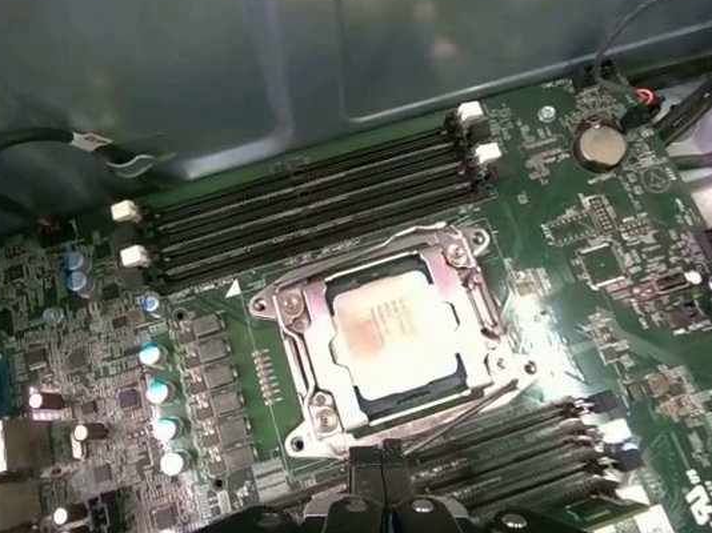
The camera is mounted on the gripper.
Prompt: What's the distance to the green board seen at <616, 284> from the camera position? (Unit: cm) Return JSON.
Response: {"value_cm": 21.7}

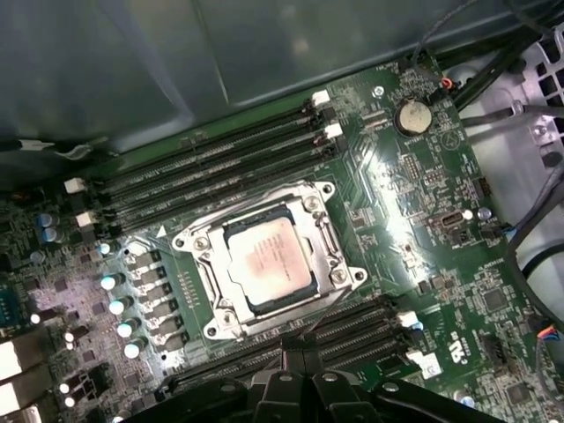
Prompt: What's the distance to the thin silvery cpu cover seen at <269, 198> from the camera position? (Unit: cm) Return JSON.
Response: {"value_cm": 20.9}

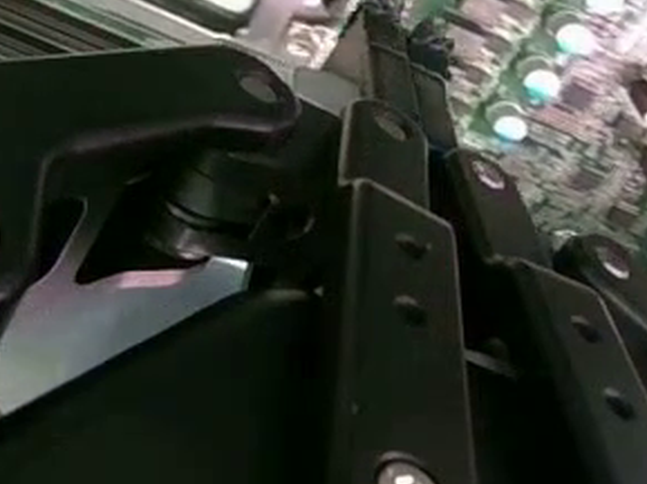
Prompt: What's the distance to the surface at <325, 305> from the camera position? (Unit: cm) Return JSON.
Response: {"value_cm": 8.5}

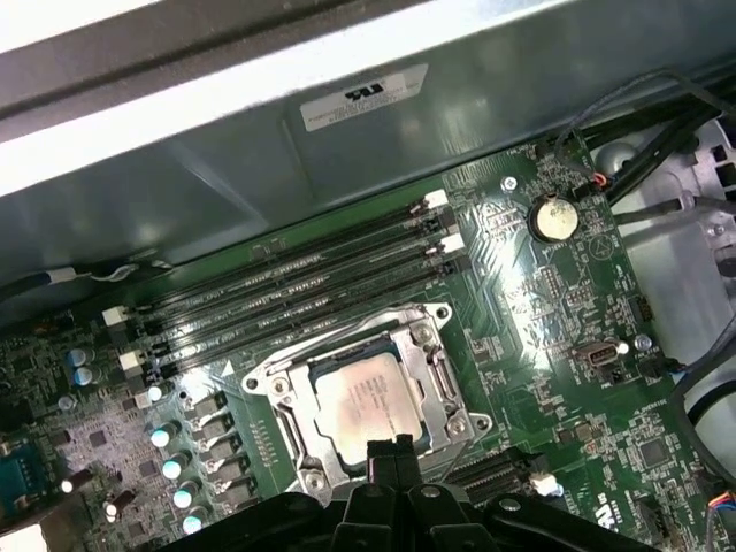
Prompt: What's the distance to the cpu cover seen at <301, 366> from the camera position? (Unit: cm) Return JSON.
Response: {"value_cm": 20.8}

